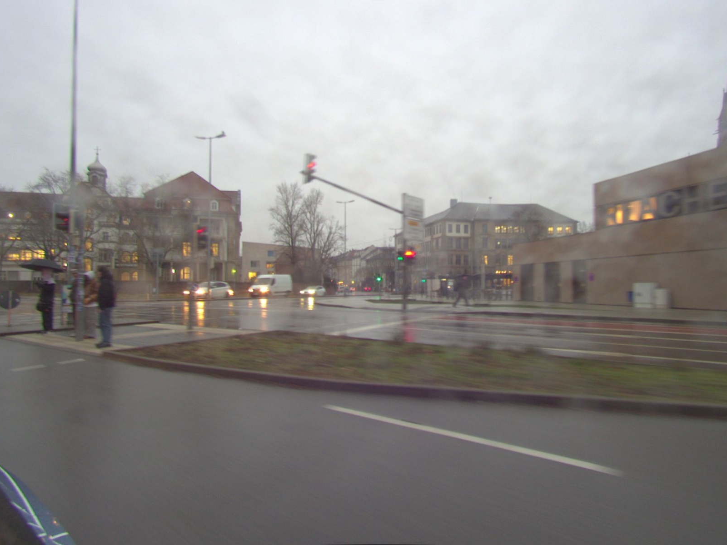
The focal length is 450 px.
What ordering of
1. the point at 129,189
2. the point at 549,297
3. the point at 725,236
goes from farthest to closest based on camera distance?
the point at 129,189 → the point at 549,297 → the point at 725,236

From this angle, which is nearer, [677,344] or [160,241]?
[677,344]

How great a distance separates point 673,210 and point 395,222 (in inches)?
567

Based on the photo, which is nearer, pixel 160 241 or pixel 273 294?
pixel 273 294

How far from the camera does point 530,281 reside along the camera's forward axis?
35032 mm

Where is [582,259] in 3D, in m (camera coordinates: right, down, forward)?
(14.34, -0.82, 29.08)

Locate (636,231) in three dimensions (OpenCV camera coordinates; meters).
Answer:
(15.39, -2.21, 24.95)

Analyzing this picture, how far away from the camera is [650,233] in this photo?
2409 centimetres

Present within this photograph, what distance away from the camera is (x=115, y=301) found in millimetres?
10491

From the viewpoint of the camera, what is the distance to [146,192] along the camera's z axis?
2917 inches

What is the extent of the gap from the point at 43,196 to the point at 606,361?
3110 inches

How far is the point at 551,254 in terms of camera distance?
3210cm

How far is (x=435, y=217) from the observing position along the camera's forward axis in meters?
24.5

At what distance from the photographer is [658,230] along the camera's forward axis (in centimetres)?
2363

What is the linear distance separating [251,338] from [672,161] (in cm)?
2305

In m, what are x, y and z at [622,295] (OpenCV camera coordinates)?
(15.20, 1.31, 25.99)

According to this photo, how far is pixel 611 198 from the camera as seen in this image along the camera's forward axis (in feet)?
87.5

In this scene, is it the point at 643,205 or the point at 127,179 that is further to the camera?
the point at 127,179

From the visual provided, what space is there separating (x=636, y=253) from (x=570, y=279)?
5634 mm

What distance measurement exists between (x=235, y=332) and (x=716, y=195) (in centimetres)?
2217

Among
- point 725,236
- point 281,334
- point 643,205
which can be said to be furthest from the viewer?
point 643,205

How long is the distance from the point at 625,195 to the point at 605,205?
5.31 ft

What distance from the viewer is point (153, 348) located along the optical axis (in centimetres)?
971
